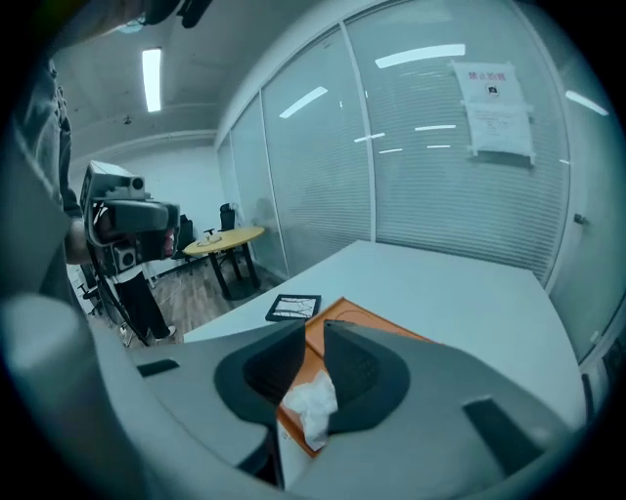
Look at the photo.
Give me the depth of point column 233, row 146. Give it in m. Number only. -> 1.923
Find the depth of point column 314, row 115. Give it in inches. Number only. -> 34.2
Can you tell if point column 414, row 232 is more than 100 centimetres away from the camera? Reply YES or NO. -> NO
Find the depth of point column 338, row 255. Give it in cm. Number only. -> 78.3
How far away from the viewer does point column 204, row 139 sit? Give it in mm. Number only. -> 2412
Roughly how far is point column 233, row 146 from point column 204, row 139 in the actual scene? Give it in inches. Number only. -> 58.9
